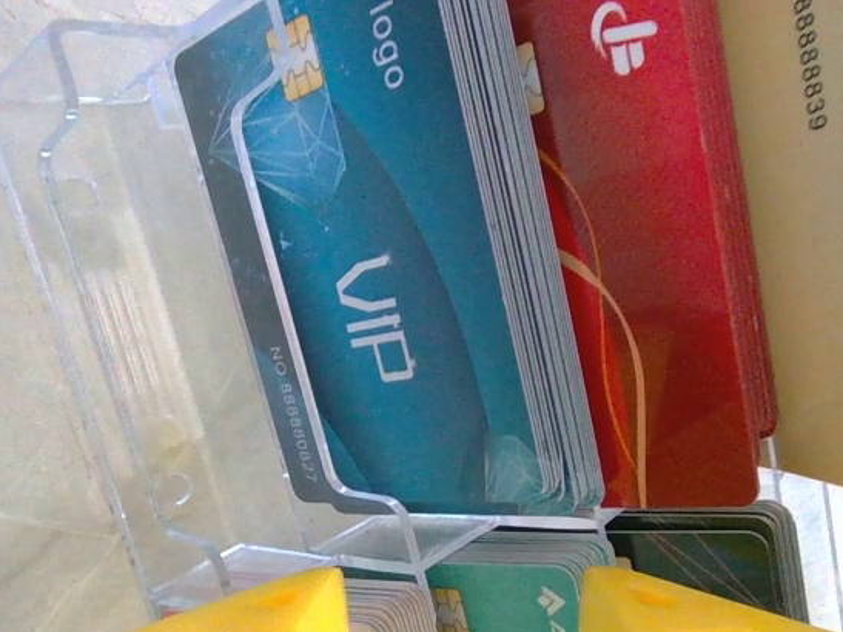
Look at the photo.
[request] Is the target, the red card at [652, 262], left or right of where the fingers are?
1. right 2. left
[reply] 1
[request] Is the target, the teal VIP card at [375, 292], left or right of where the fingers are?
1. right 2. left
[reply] 2
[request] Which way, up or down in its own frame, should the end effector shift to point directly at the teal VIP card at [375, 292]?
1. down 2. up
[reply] 2
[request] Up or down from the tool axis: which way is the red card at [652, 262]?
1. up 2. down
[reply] 1
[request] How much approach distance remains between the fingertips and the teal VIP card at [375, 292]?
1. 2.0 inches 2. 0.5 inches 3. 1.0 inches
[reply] 3
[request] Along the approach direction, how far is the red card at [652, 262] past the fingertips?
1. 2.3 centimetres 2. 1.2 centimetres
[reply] 1
